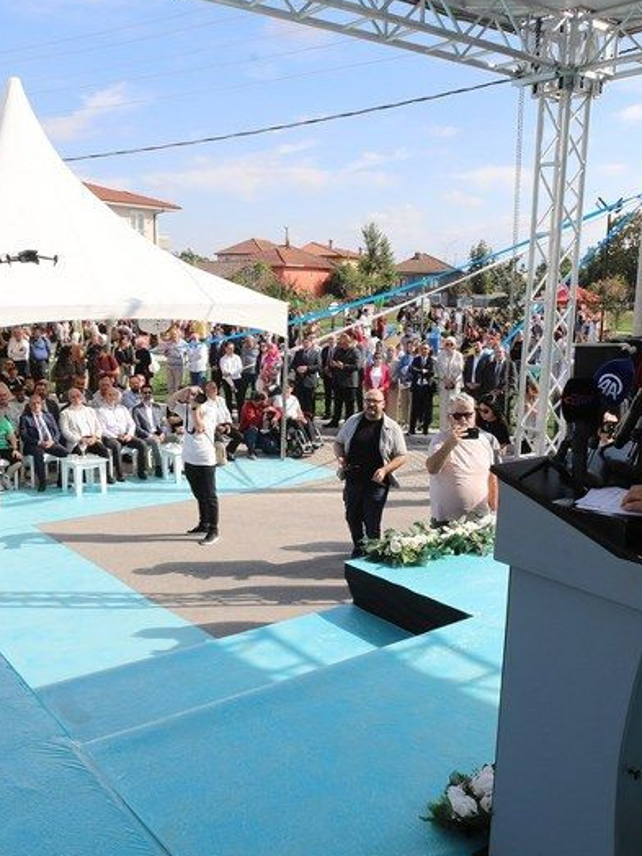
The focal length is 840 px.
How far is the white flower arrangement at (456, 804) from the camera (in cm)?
281.2
